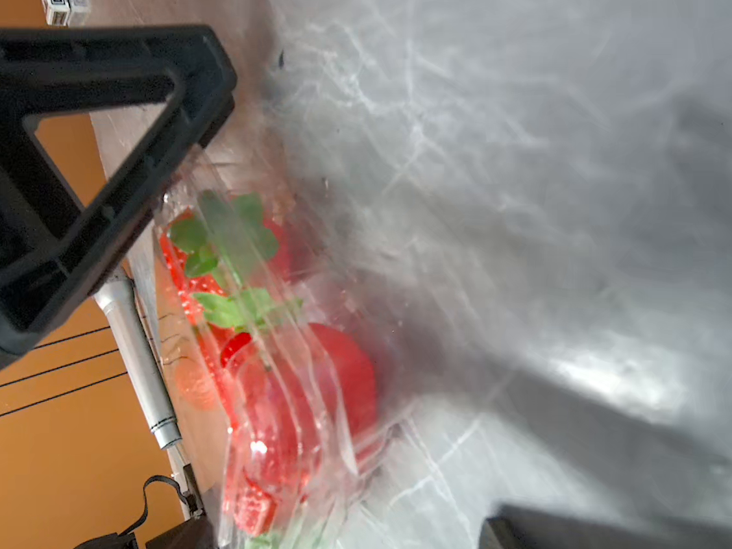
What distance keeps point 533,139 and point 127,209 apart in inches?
3.66

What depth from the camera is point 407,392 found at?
0.363ft

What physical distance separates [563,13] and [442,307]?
52mm

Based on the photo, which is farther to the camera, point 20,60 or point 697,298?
point 20,60

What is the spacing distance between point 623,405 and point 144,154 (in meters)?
0.115

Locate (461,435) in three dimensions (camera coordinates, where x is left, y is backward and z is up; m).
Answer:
(-0.021, -0.098, -0.034)

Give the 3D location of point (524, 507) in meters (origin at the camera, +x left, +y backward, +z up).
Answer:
(-0.031, -0.087, -0.043)

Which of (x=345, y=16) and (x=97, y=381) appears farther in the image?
(x=97, y=381)

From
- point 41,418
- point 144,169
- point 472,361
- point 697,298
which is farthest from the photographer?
point 41,418

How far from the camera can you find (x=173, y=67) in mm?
114

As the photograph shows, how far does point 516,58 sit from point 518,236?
0.026 m

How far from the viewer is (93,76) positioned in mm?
106

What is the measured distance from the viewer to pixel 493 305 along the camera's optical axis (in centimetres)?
8.2

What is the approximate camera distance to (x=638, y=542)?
0.226ft

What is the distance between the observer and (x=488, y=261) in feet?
0.267

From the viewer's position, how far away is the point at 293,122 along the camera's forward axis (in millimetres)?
128

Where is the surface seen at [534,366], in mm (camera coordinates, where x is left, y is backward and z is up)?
(-29, -78, -15)

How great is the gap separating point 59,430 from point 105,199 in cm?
66.3

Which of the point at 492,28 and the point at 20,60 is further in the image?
the point at 20,60

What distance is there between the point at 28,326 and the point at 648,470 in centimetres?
12.1

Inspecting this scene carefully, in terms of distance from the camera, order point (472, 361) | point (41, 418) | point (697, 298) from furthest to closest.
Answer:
point (41, 418) → point (472, 361) → point (697, 298)

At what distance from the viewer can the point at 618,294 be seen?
0.209ft

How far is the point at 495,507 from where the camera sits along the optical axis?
9.4cm
